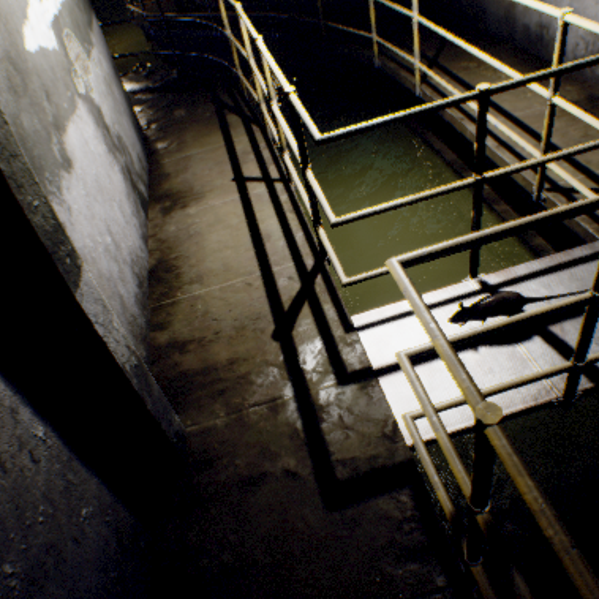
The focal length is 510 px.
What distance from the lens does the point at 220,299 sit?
3808 mm

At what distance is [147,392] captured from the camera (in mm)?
2481

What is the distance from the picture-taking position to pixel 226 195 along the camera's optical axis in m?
4.95

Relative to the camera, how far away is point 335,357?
3.15 meters

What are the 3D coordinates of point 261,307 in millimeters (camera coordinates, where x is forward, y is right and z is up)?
(3647, -269, -67)

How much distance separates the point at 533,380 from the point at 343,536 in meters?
1.19

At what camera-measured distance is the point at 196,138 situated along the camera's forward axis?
610 centimetres

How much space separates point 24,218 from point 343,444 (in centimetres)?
183

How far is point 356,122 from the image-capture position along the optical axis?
7.88m

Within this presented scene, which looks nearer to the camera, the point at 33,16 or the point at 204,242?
the point at 33,16

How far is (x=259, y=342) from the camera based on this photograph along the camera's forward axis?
133 inches

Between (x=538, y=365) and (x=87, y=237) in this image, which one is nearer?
(x=538, y=365)

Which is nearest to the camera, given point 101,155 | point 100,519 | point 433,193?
point 100,519

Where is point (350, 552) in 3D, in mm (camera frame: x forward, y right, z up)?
(2259, 235, -1171)

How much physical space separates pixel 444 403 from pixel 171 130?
5.29m

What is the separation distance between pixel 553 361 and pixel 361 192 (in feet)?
13.2

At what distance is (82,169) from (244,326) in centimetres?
144

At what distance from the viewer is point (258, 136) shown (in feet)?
19.0

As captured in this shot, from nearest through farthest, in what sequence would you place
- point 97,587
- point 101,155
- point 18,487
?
point 18,487, point 97,587, point 101,155

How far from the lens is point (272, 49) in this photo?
362 inches

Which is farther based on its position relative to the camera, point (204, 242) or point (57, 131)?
point (204, 242)

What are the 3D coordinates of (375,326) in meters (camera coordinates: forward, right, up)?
(3.30, 0.50, -0.18)

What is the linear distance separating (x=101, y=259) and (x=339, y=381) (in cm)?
162
